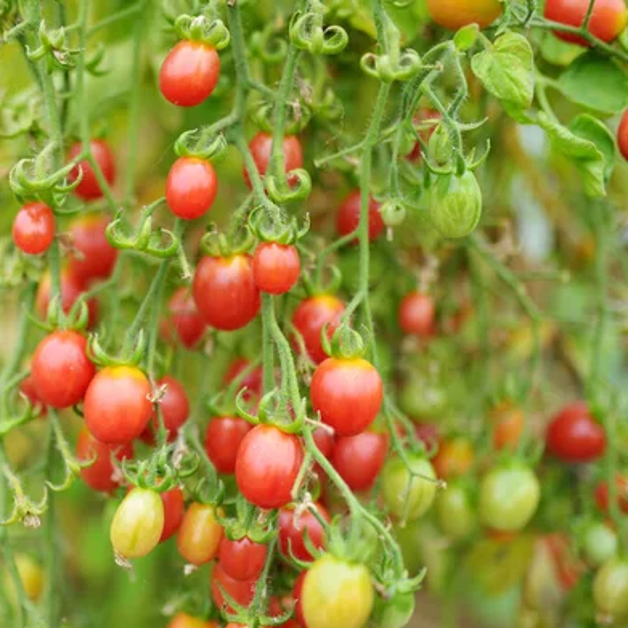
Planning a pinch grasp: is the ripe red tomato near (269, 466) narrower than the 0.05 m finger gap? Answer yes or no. yes
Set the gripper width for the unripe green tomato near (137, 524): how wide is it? roughly 0.019 m
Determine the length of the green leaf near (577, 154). roughly 0.040 m
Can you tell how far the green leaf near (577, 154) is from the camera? roughly 0.553 m
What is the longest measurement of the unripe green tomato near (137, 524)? roughly 0.027 m
